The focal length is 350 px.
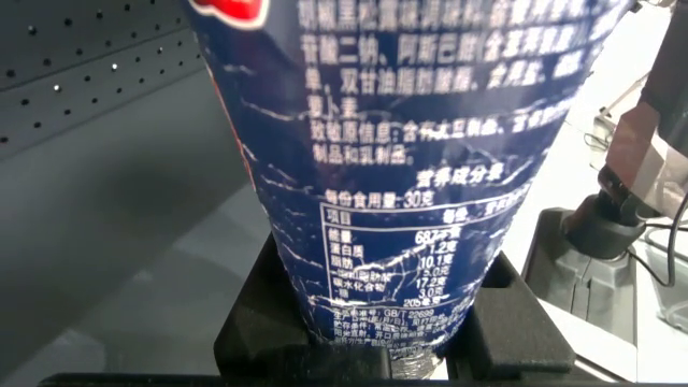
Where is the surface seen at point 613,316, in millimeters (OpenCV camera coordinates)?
(322, 140, 419)

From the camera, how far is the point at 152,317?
23.7 cm

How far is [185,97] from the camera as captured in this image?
1.263 ft

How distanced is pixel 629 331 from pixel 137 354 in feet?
1.66

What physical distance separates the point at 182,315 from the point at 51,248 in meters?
0.11

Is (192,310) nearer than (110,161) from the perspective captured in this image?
Yes

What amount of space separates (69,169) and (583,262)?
23.17 inches

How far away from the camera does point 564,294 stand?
432 mm

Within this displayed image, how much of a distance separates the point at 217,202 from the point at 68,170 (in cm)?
12.5

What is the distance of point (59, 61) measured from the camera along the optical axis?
11.08 inches

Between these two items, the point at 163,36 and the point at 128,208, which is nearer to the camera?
the point at 128,208

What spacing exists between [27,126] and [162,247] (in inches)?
6.21

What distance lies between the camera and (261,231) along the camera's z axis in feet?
1.01

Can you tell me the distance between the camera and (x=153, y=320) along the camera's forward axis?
0.24 m

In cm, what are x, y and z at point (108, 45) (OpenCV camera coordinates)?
(-21.1, -13.8, 31.0)

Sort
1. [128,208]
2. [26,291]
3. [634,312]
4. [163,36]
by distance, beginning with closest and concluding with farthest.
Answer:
[26,291] → [128,208] → [163,36] → [634,312]

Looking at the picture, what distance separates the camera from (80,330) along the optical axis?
22.1 centimetres

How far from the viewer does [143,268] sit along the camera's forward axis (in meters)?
0.26

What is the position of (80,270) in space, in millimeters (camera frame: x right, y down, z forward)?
(-187, 50, 246)

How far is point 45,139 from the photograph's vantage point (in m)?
0.31

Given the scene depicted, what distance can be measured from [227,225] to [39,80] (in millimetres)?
186

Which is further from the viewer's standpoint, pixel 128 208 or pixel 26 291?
pixel 128 208

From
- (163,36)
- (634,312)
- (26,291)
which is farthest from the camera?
(634,312)
